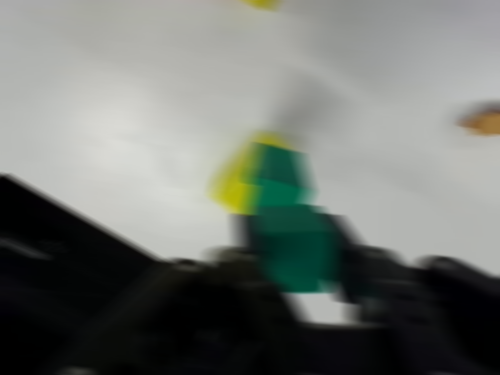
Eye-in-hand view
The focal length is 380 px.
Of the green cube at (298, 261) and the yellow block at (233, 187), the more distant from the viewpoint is the yellow block.
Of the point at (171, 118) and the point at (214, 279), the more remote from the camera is the point at (171, 118).
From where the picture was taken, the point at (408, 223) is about 13 in away.
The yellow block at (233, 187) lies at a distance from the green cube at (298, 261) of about 5 in.
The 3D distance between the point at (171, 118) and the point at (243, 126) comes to 2 in.
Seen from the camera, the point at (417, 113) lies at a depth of 11 in.
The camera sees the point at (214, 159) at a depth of 12 in.
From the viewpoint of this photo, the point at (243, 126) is 12 in away.
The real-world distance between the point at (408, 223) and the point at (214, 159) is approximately 7 in.
